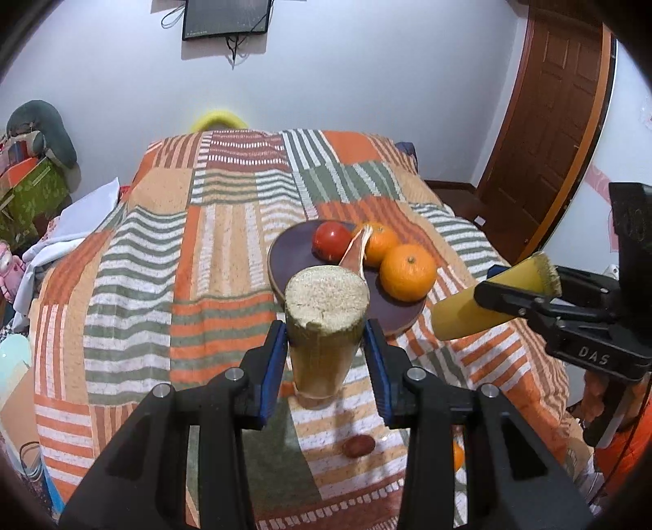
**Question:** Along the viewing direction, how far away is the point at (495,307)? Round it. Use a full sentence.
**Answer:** The photo places the point at (495,307) at a depth of 14 centimetres.

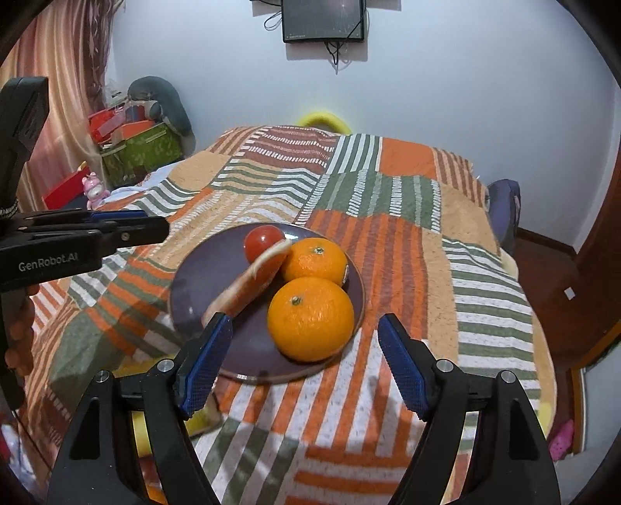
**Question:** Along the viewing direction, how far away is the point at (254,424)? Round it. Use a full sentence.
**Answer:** The photo places the point at (254,424) at a depth of 15 centimetres.

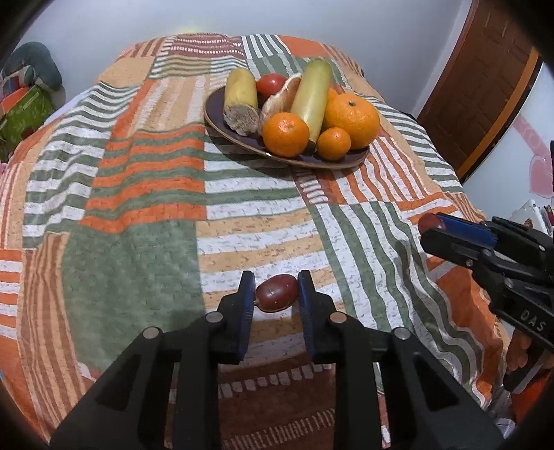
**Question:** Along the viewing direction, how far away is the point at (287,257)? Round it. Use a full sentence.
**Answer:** The photo places the point at (287,257) at a depth of 14 centimetres.

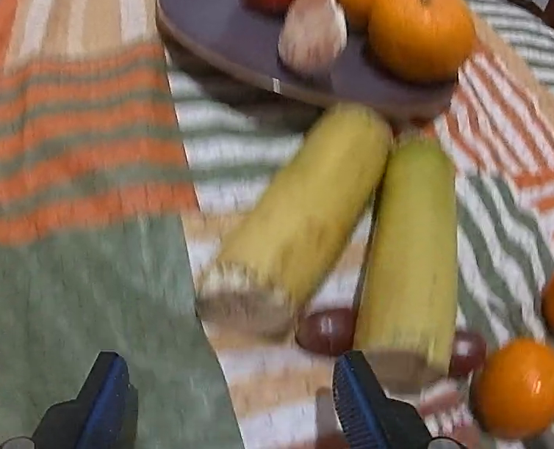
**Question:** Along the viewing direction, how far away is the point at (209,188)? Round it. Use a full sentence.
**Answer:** The photo places the point at (209,188) at a depth of 19 centimetres.

